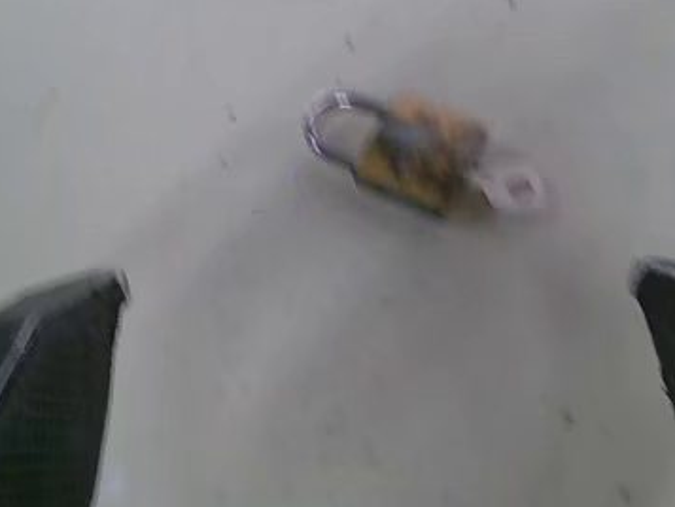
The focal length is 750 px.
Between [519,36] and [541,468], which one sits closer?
[541,468]

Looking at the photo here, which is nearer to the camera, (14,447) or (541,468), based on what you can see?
(14,447)

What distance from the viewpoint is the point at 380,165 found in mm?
152

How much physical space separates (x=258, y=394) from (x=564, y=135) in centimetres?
8.0

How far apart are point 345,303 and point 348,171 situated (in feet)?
0.10

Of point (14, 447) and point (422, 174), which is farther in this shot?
point (422, 174)

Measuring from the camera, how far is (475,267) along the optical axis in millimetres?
145

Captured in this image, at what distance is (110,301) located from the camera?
0.09 metres

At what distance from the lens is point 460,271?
0.476 ft

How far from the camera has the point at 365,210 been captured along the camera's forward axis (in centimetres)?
15.4

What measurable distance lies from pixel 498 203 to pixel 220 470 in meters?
0.07

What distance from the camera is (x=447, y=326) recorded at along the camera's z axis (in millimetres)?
141

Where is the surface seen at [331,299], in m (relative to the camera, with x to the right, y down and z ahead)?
(-0.001, 0.009, 0.148)

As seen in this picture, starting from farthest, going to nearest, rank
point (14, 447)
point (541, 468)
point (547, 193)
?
1. point (547, 193)
2. point (541, 468)
3. point (14, 447)

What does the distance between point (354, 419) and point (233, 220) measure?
49mm

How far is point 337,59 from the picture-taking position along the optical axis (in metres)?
0.17

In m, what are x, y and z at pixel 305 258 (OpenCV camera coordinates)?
(-0.007, 0.001, 0.152)

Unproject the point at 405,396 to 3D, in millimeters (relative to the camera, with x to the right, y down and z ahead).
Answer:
(12, 26, 137)

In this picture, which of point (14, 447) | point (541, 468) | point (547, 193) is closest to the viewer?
point (14, 447)

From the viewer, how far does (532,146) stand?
153 millimetres

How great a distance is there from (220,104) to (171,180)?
2.2 centimetres

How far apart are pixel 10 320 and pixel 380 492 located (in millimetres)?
76

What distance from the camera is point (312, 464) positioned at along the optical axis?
0.437 feet
